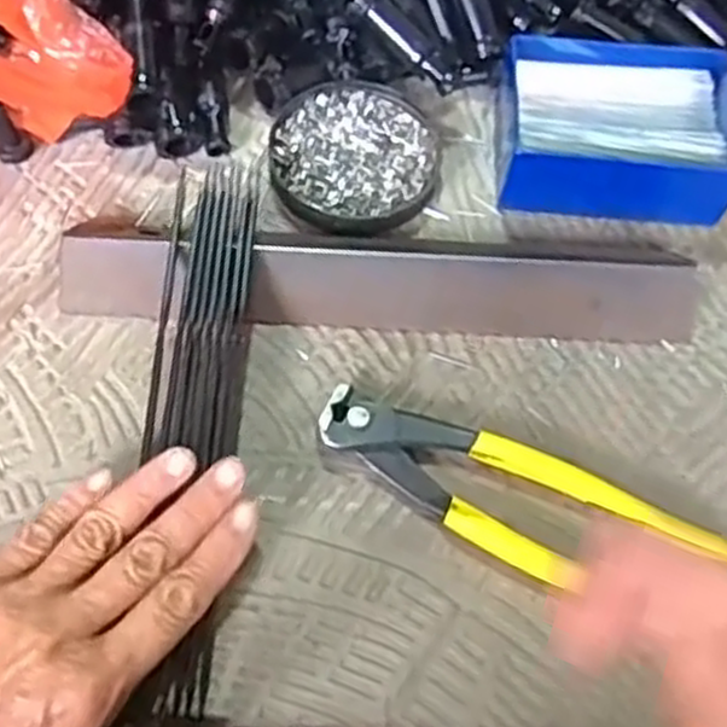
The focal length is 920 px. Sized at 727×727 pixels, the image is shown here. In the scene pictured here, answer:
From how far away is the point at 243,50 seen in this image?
0.444 m

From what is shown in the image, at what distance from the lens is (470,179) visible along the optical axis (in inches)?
18.14

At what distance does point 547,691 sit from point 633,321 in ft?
0.526

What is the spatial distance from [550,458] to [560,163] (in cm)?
13.9

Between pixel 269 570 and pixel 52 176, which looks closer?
pixel 269 570

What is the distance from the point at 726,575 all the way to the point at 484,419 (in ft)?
0.555

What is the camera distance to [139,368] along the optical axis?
0.402m

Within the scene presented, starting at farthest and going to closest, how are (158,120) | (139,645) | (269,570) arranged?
(158,120) > (269,570) > (139,645)

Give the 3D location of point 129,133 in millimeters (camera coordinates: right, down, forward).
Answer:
(-116, -113, 438)

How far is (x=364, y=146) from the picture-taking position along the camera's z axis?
1.494 ft

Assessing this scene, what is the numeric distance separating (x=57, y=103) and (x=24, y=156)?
0.299ft

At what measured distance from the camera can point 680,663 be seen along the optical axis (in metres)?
0.251

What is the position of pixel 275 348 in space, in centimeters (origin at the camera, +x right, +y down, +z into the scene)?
(-3.9, -0.7, 41.2)

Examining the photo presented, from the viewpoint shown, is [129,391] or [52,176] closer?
[129,391]

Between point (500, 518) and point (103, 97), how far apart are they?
0.240 meters

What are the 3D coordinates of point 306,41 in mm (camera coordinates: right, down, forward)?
(-30, -167, 459)

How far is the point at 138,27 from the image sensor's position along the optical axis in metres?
0.431

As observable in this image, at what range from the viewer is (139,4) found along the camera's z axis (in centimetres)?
43.5

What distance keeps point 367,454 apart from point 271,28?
23.0 centimetres

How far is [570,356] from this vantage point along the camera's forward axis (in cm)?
42.2

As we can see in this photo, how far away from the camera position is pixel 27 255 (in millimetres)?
422

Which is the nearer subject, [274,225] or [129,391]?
[129,391]

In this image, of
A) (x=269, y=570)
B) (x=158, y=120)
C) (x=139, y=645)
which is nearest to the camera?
(x=139, y=645)
